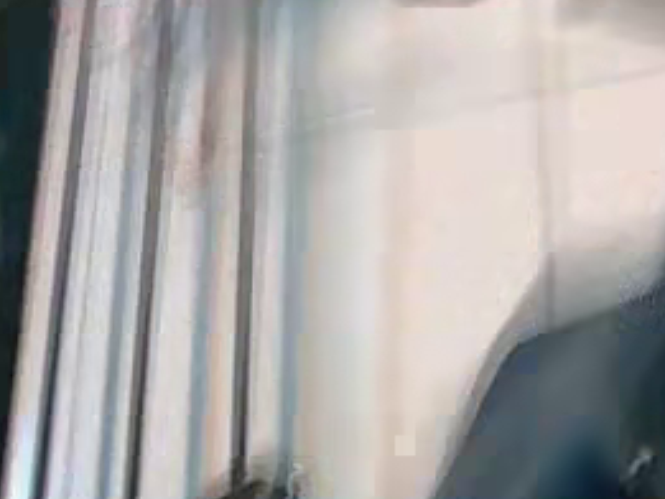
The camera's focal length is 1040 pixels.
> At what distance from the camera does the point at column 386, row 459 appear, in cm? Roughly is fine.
Roughly 99 cm from the viewpoint.
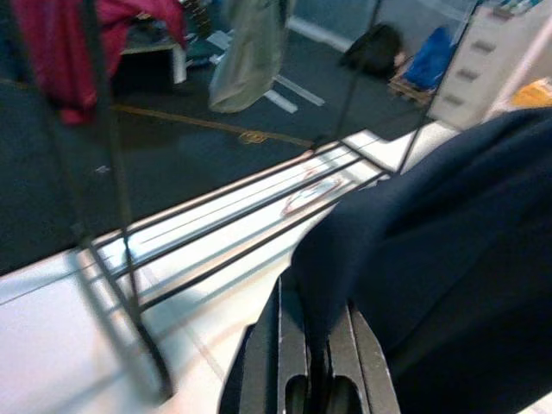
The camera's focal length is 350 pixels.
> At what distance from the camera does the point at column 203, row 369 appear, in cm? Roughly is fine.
Roughly 78 cm from the viewpoint.
